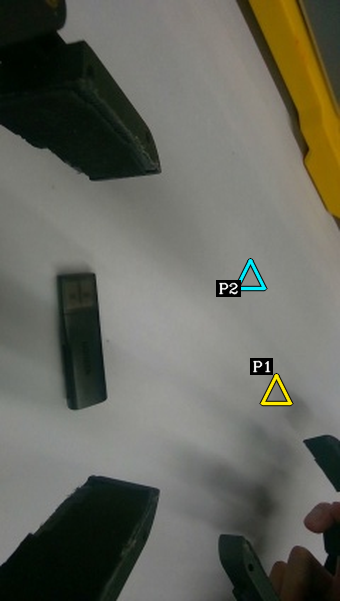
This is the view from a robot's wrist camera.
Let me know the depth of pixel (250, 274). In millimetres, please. Its depth is about 208 millimetres.
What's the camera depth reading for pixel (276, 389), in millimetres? Its depth is about 249 millimetres.
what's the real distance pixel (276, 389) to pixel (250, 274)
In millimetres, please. Somewhere around 104 millimetres.
